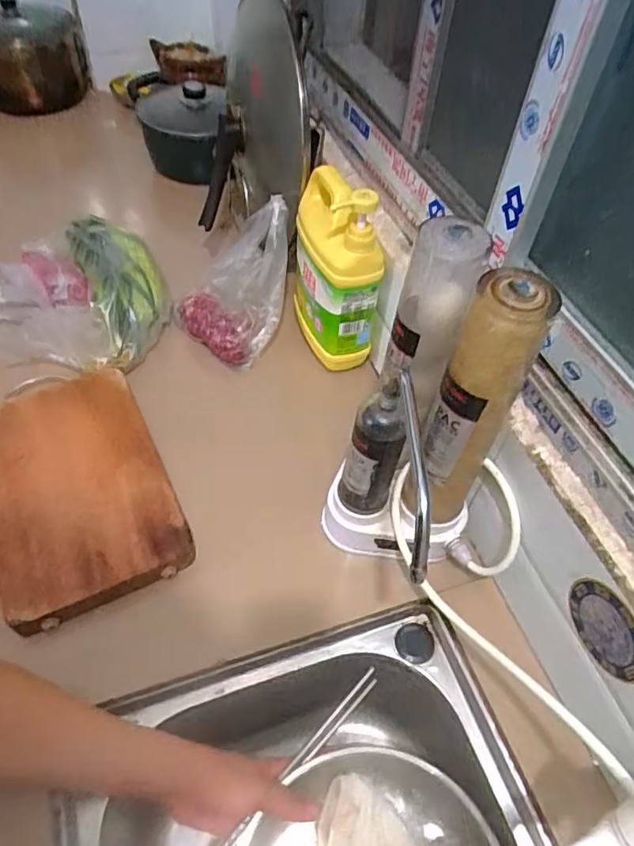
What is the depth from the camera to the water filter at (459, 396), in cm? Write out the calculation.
Opposite edges: (480, 227), (367, 555)
True span across the line of sight ≈ 30.5 cm
Span in pixels = √((480 - 367)² + (555 - 227)²) = 347 px
Focal length ≈ 560 px
Depth = focal length × true span / span in pixels = 560 × 30.5 / 347 = 49.2 cm
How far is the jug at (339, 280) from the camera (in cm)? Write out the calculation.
Opposite edges: (336, 170), (329, 371)
True span across the line of sight ≈ 24.6 cm
Span in pixels = √((336 - 329)² + (371 - 170)²) = 201 px
Depth = focal length × true span / span in pixels = 560 × 24.6 / 201 = 68.5 cm
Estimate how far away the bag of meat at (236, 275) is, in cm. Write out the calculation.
Opposite edges: (287, 206), (186, 331)
True span across the line of sight ≈ 21.4 cm
Span in pixels = √((287 - 186)² + (331 - 206)²) = 161 px
Depth = focal length × true span / span in pixels = 560 × 21.4 / 161 = 74.4 cm
